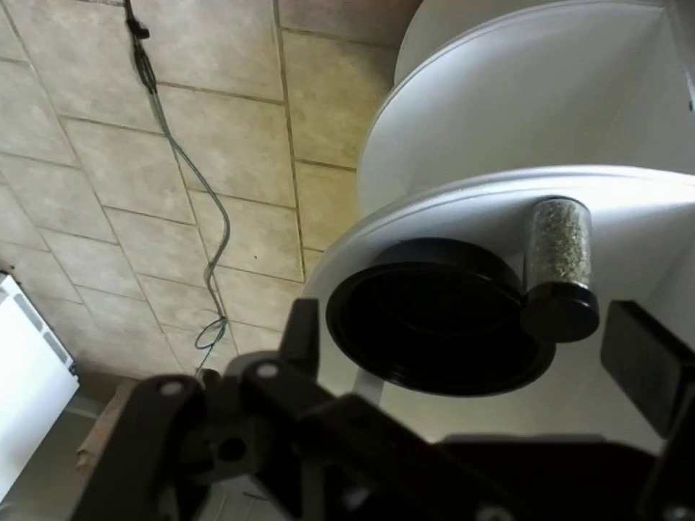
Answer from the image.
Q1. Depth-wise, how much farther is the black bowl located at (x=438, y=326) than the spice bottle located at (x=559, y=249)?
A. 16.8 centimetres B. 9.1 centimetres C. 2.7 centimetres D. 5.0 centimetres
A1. A.

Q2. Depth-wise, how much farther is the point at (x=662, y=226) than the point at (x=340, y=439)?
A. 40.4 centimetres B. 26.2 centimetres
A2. B.

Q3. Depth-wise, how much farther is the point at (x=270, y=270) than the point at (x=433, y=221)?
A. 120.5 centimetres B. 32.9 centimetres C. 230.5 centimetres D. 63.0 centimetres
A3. A.

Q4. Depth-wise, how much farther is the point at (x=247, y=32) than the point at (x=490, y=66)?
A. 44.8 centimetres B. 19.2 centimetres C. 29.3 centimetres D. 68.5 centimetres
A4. A.

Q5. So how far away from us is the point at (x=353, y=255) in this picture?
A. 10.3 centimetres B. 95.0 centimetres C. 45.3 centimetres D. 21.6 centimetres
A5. C.

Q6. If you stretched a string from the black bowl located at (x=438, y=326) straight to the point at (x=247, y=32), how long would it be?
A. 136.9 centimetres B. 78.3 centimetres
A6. B.

